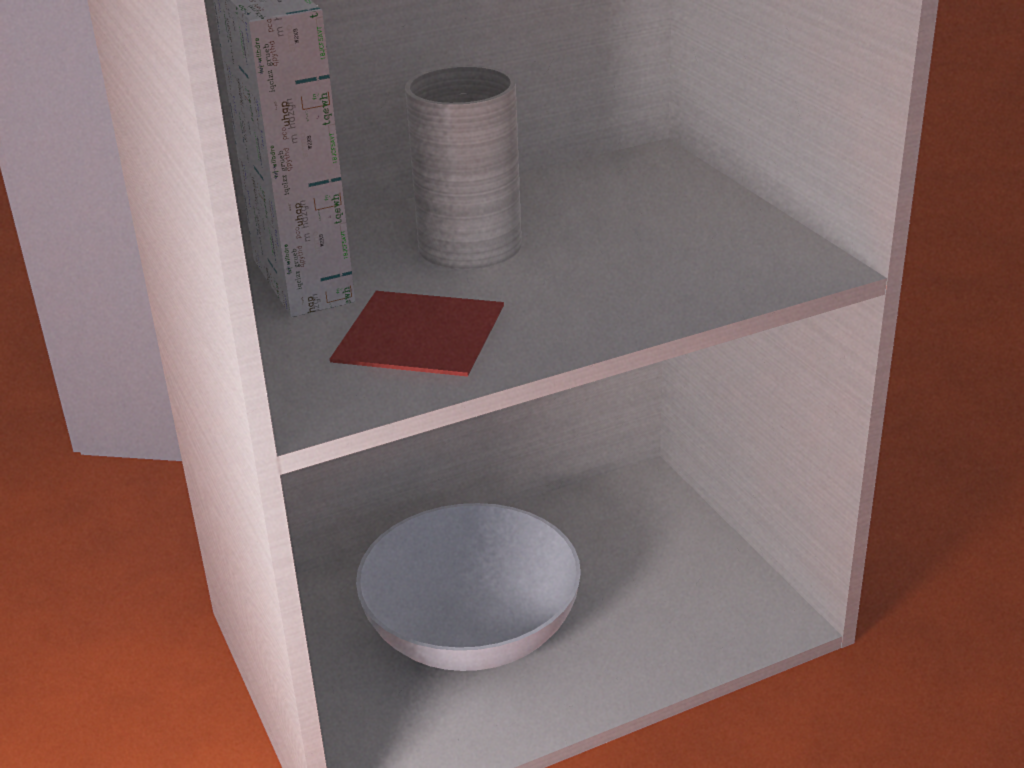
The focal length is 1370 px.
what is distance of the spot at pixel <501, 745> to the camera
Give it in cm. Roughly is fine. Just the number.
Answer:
91
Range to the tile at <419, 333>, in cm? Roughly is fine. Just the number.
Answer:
79
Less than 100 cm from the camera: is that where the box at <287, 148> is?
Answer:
yes
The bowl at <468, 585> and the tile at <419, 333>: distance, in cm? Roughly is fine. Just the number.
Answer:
31
